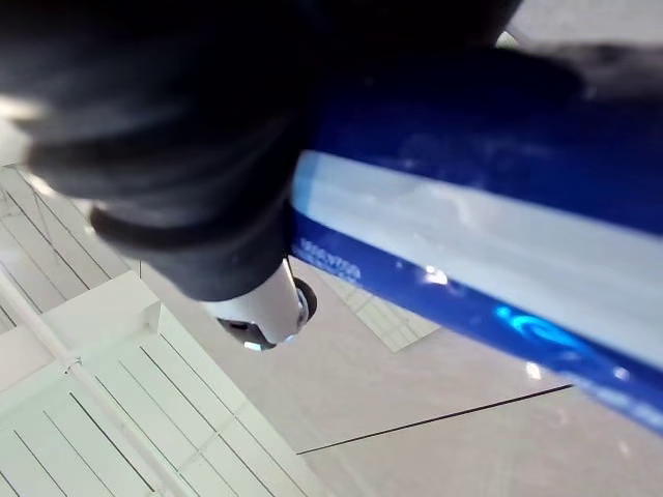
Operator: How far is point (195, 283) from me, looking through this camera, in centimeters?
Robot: ~9.0 cm.
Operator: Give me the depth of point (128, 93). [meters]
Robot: ~0.048 m.
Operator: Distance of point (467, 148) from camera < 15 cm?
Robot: Yes.
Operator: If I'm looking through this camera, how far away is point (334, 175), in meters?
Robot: ~0.074 m.
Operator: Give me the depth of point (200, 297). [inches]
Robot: ~4.0 in.
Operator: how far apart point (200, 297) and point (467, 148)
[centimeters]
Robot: ~8.7 cm.
